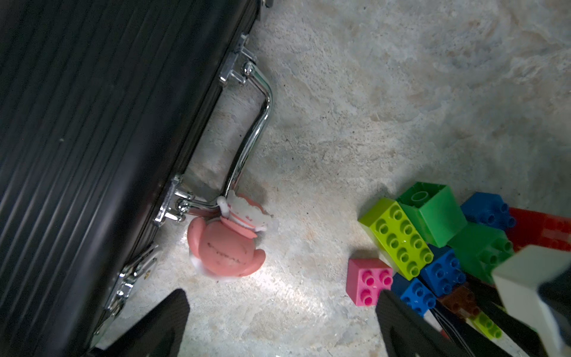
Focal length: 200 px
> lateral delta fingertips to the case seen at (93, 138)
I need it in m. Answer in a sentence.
My estimate is 0.086 m to the left.
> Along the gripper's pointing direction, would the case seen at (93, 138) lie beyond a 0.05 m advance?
no
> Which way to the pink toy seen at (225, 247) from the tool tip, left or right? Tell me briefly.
Left!
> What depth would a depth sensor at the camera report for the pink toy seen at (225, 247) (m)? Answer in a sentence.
The camera is 0.131 m from the pink toy seen at (225, 247).
